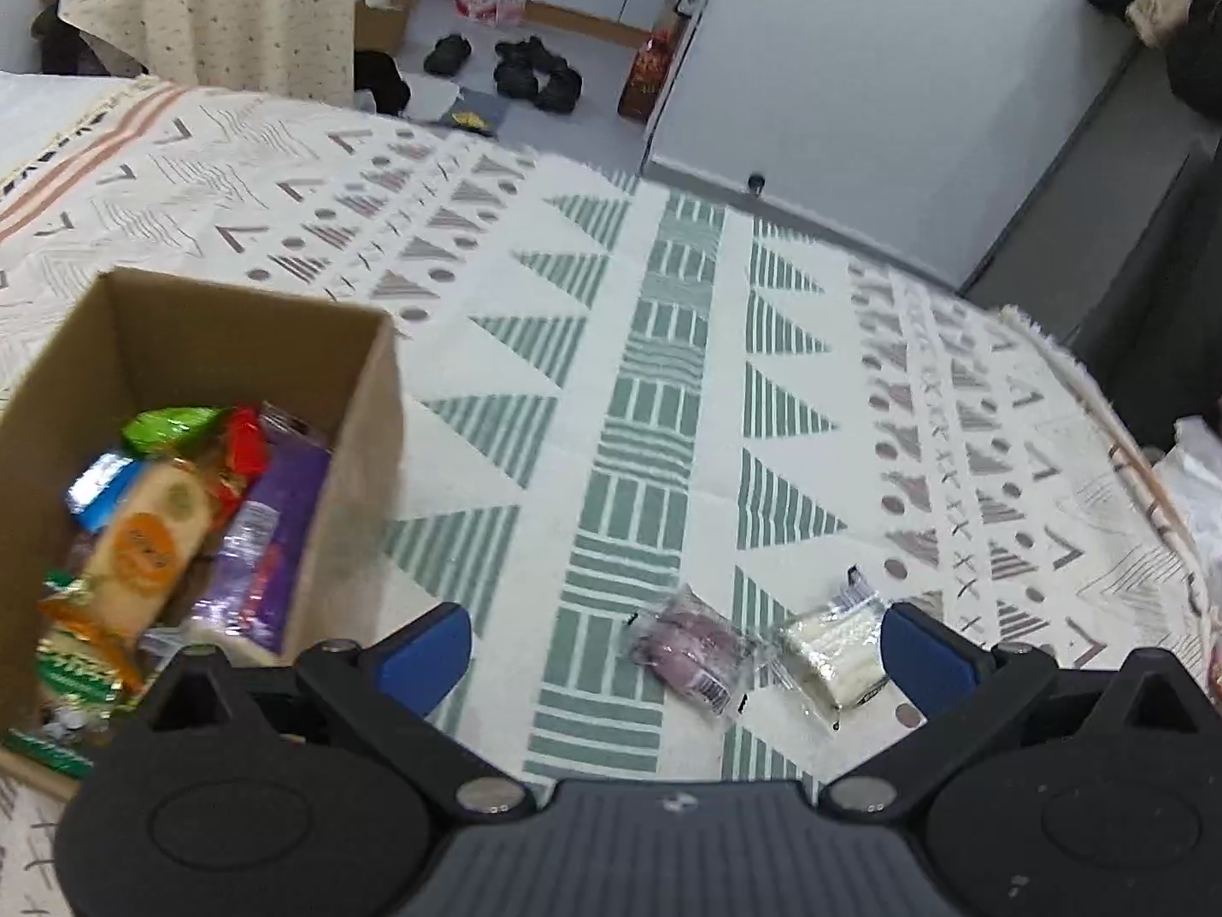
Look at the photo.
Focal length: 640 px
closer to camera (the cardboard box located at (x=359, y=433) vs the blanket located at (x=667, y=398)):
cardboard box
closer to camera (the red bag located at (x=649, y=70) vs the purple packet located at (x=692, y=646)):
purple packet
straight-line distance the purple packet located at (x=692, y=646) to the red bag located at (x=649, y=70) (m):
1.706
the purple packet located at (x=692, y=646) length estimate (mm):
56
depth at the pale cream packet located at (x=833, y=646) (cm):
28.4
